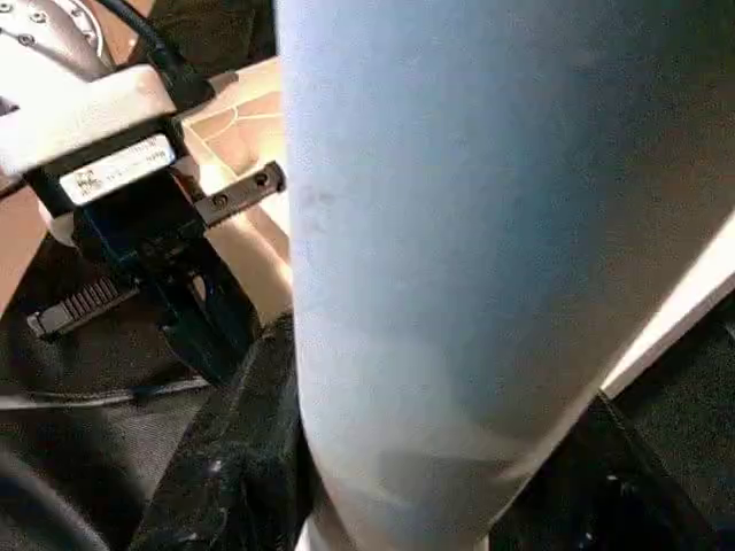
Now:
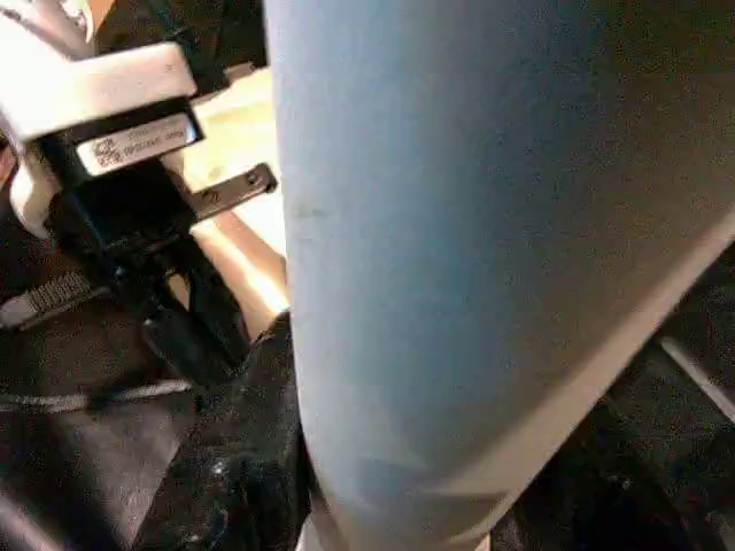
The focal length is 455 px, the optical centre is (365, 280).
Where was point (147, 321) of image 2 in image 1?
[165, 326]
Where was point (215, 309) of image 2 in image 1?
[228, 311]
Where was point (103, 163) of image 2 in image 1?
[86, 192]
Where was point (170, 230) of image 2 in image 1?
[178, 238]
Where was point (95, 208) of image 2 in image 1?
[108, 223]
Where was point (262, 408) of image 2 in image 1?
on the gripper
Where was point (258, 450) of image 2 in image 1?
on the gripper
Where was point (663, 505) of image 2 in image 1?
on the gripper
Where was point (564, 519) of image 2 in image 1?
on the gripper
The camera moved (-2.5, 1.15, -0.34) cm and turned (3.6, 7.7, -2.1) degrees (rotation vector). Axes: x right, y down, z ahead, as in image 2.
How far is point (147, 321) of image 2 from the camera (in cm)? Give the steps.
Same point in image 1: (165, 326)
Lens distortion: small
Without the rotation = (165, 326) rotated by (-3.6, -7.7, 2.1) degrees = (83, 350)
Parallax in x = 83 - 147 = -64 px
Pixels from centre = 83 - 365 = -282 px
Depth = (focal length × move right - pixels from centre × move ahead) / parallax = (455 × (-2.5) - (-282) × (-0.34)) / (-64) = (-1137.5 - 95.88) / (-64) = -1233.38 / (-64) = 19.3 cm
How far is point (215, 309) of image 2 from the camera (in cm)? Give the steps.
Same point in image 1: (228, 311)
Lens distortion: small
Without the rotation = (228, 311) rotated by (-3.6, -7.7, 2.1) degrees = (155, 336)
Parallax in x = 155 - 215 = -60 px
Pixels from centre = 155 - 365 = -210 px
Depth = (focal length × move right - pixels from centre × move ahead) / parallax = (455 × (-2.5) - (-210) × (-0.34)) / (-60) = (-1137.5 - 71.4) / (-60) = -1208.9 / (-60) = 20.1 cm
